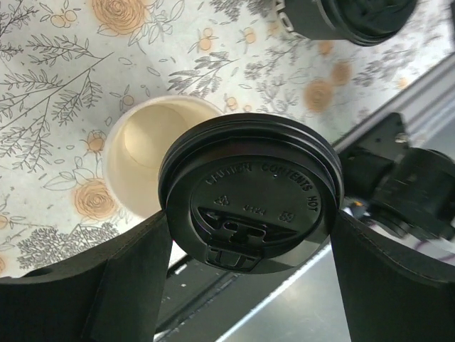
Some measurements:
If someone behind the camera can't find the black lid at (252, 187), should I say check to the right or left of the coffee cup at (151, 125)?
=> Right
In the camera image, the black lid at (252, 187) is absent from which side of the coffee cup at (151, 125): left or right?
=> Left
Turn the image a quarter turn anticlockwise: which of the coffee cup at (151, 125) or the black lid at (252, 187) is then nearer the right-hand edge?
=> The black lid
